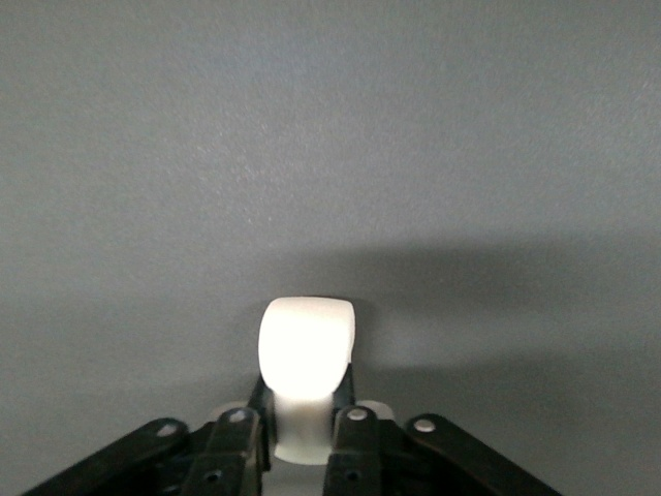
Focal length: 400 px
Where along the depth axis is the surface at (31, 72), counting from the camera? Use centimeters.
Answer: about 16.0 centimeters
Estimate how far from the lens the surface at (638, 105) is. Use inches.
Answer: about 5.8 inches
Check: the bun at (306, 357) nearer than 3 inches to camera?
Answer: no
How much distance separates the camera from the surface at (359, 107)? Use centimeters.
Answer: about 15.4 centimeters
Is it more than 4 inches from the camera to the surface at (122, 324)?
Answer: yes
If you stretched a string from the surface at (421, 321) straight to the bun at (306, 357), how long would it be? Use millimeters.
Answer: about 52 millimeters
